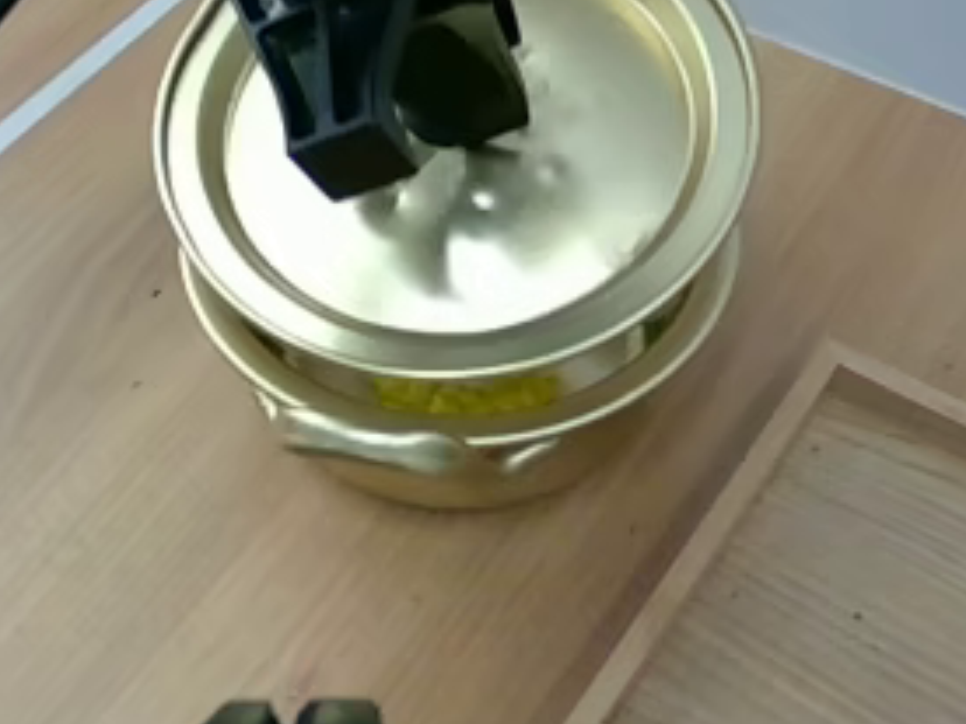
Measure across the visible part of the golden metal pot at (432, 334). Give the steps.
Actual span ≈ 16.7 cm
Edge pixels: (201, 310), (755, 95)
Apparent span = √((755 - 201)² + (310 - 95)²) = 594 px
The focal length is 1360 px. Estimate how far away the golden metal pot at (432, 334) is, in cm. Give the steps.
Distance from the camera = focal length · actual span / apparent span = 1360 · 16.7 / 594 = 38.2 cm
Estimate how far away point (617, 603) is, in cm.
40.5
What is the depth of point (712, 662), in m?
0.383
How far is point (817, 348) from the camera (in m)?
0.457
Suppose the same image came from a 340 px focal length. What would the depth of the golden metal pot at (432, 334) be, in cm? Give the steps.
Distance from the camera = focal length · actual span / apparent span = 340 · 16.7 / 594 = 9.6 cm
